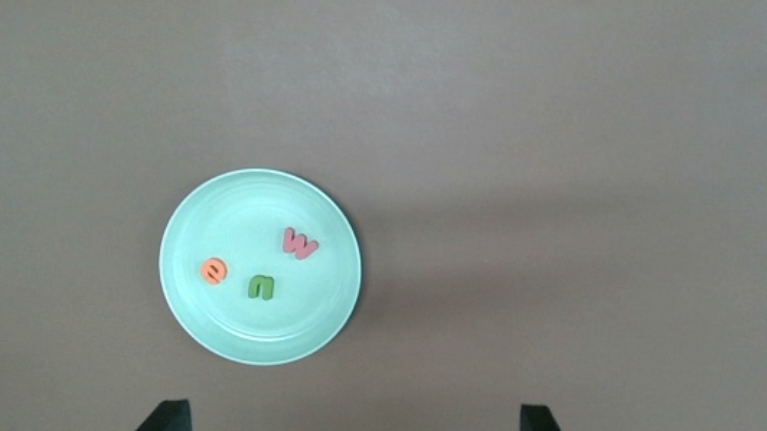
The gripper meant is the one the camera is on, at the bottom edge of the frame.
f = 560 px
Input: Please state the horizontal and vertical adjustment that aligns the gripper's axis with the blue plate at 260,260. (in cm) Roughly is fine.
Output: 13 to the left and 4 down
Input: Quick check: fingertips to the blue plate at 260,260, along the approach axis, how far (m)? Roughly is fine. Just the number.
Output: 0.41
